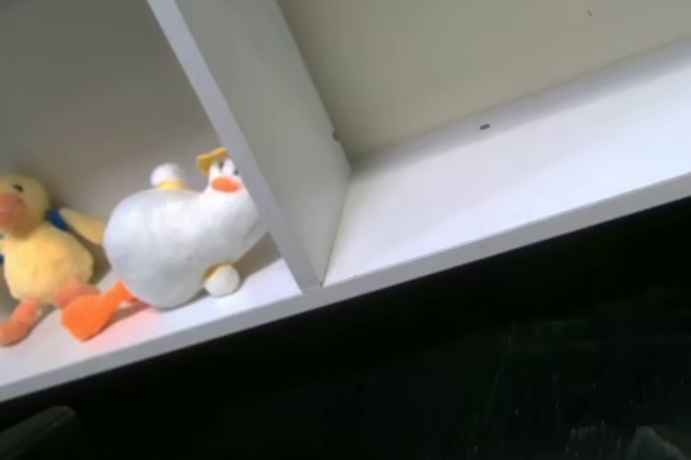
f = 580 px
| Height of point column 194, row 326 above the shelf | 0.0 cm. |
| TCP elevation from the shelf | 8.6 cm. |
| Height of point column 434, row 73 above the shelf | 4.3 cm. |
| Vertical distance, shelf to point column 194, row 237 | 4.4 cm. |
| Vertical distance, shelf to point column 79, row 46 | 16.8 cm. |
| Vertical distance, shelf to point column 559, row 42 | 3.0 cm. |
